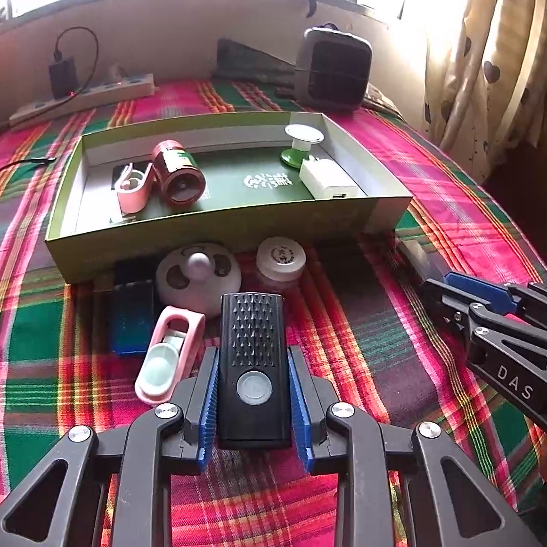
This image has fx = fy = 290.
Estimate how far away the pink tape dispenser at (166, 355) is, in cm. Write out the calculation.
Real size ≈ 2.0 cm
Endpoints: (148, 349), (192, 365)
Size in pixels = sqrt((192 - 148)^2 + (365 - 349)^2) = 47 px
Distance = focal length * real size / size in pixels = 290 * 2.0 / 47 = 12.3 cm
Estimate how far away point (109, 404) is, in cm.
11.6
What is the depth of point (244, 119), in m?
0.248
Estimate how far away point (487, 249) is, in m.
0.219
